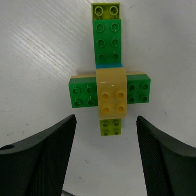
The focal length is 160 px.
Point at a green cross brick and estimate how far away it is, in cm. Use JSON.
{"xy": [81, 92], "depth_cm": 18.8}
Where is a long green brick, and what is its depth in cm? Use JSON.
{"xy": [107, 40], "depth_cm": 18.2}
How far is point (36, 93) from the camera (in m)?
0.227
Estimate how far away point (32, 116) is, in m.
0.240
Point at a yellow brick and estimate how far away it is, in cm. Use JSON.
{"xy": [111, 96], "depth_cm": 17.5}
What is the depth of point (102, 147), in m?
0.274
